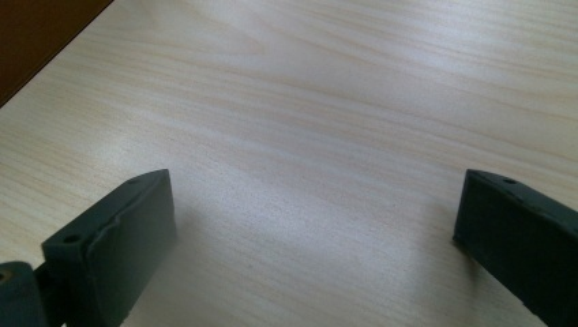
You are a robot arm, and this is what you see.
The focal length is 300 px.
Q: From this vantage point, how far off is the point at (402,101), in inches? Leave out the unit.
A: 4.9
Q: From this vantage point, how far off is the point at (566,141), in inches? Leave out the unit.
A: 4.5
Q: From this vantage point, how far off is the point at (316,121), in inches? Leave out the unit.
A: 4.7
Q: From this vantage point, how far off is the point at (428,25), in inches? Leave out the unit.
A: 5.6
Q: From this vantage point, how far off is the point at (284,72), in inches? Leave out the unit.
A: 5.2
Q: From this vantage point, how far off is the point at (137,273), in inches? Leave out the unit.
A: 2.6
